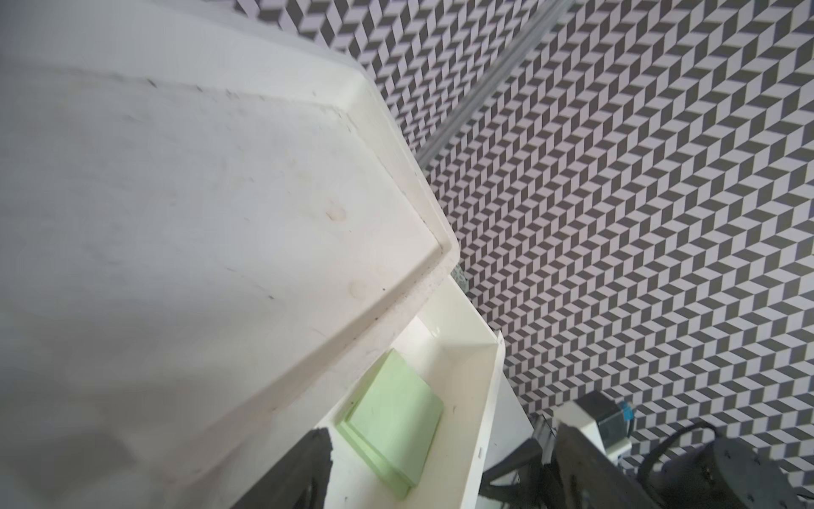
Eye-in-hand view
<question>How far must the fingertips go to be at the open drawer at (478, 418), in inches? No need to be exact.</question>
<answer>6 in</answer>
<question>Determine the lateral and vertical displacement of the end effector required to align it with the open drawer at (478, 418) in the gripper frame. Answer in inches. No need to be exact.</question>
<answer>right: 2 in and down: 5 in</answer>
